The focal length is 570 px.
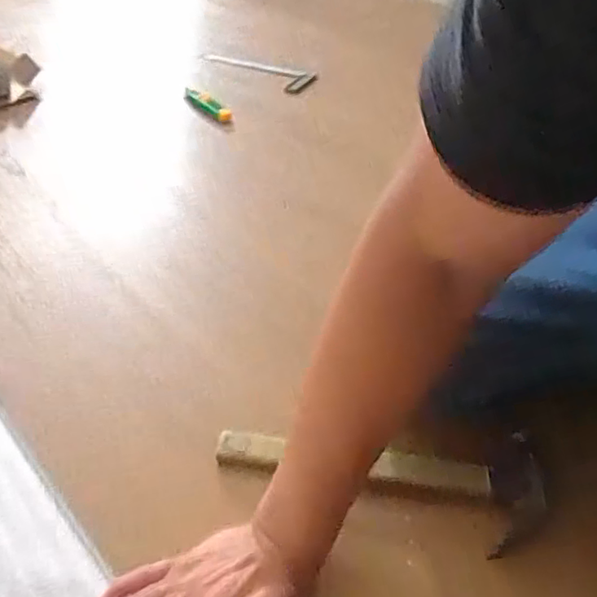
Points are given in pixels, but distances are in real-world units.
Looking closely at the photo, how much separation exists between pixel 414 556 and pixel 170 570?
195mm

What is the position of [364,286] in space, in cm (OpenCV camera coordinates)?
(4.2, -0.8, 36.6)

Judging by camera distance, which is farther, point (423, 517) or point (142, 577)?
point (423, 517)

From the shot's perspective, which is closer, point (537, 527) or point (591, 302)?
point (591, 302)

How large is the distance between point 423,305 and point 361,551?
0.226m

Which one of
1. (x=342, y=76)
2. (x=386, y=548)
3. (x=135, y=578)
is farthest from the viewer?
(x=342, y=76)

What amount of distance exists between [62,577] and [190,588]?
0.408 ft

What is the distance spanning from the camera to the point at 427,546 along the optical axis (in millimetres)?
474

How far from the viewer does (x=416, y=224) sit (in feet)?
1.107

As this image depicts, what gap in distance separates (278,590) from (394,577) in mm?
114

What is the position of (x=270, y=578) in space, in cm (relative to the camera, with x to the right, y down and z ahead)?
(-1.9, 19.2, 39.3)

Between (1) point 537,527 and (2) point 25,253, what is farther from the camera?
(2) point 25,253

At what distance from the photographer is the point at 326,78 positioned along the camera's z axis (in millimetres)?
1279

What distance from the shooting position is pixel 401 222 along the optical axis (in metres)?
0.339

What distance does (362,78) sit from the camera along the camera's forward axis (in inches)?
48.55

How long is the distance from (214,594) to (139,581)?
0.068 meters

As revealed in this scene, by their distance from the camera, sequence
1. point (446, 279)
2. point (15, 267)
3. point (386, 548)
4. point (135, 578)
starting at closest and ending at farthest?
point (446, 279), point (135, 578), point (386, 548), point (15, 267)

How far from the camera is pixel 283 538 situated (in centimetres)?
40.4

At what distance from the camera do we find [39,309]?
2.276ft

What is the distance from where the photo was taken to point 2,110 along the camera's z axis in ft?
3.597

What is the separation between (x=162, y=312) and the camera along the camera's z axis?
71.8cm

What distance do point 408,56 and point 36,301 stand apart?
1054 millimetres

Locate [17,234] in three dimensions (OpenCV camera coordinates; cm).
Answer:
(-39.0, -8.8, 79.4)
